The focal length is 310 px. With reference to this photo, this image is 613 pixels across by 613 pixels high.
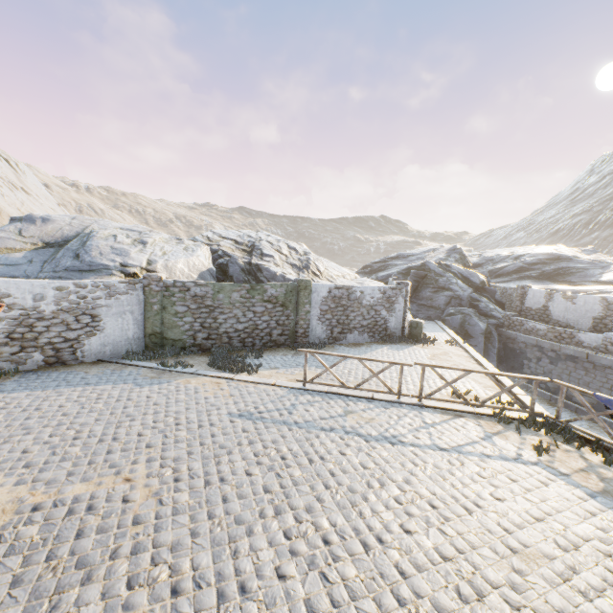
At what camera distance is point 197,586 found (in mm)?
3721

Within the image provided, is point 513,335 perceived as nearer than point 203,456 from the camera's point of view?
No

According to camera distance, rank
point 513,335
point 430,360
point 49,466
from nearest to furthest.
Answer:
point 49,466 → point 430,360 → point 513,335

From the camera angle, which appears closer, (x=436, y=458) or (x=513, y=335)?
(x=436, y=458)

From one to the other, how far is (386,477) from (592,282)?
3172 cm

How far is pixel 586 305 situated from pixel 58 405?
24.7 meters

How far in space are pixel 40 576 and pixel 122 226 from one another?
57.6ft

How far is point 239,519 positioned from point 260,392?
4674mm

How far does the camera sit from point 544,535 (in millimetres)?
4703

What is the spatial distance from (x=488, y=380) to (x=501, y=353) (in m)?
12.3

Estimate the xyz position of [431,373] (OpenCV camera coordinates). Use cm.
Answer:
(482, 257, 1182)

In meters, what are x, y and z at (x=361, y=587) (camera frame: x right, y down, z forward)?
(0.68, 3.49, 3.81)

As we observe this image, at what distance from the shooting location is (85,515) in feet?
15.2

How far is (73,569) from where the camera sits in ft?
12.6

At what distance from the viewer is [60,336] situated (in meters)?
10.5

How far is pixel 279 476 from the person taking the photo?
570cm

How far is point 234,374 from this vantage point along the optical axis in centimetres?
1045

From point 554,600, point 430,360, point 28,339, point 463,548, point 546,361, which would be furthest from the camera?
point 546,361

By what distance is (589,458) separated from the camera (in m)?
6.79

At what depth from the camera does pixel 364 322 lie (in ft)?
52.1

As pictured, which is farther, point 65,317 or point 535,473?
point 65,317

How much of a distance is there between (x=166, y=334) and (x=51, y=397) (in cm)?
444

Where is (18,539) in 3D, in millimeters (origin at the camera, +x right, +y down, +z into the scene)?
(-3947, 3198, 4203)
